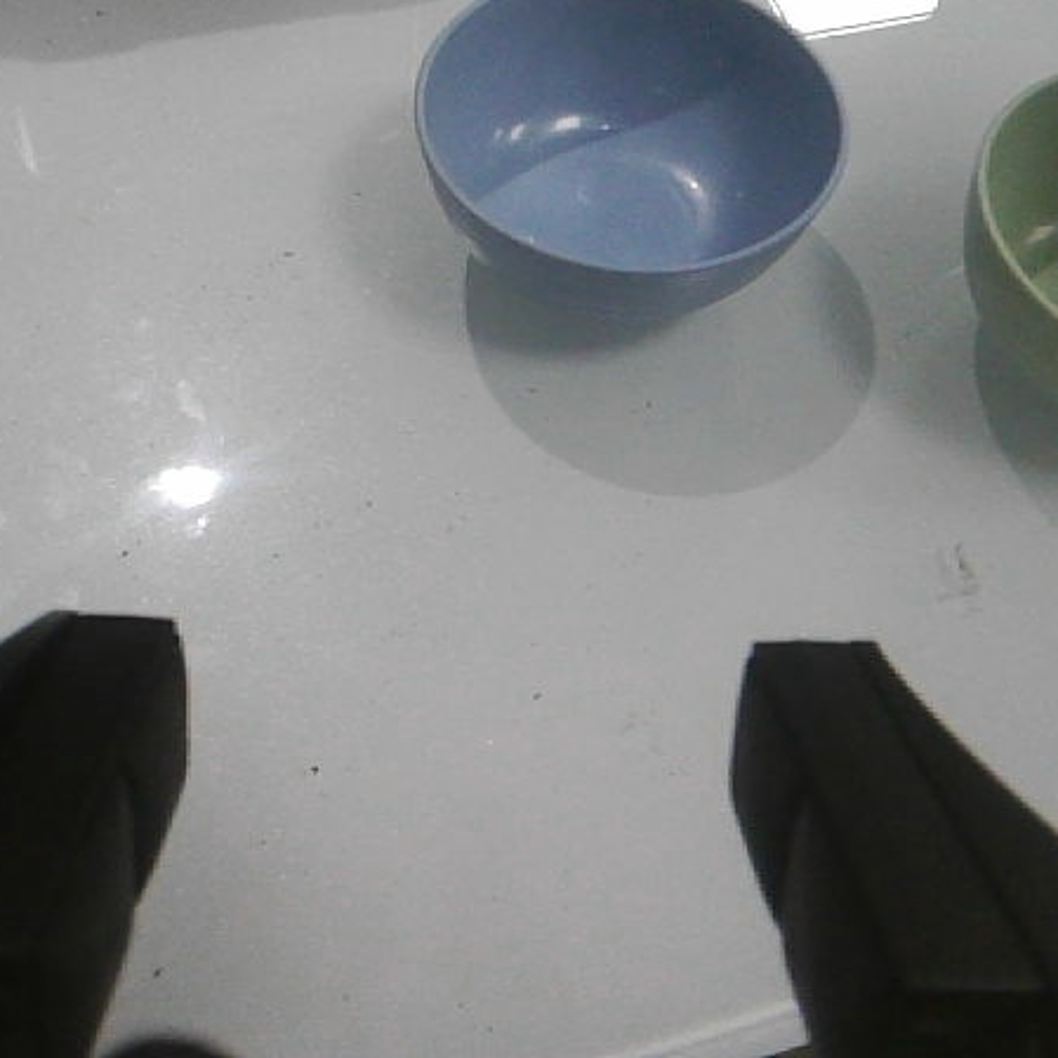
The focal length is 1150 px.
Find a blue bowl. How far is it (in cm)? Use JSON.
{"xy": [632, 140], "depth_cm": 42.5}
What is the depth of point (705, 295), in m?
0.35
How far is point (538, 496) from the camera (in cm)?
35.4
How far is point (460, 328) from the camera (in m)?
0.39
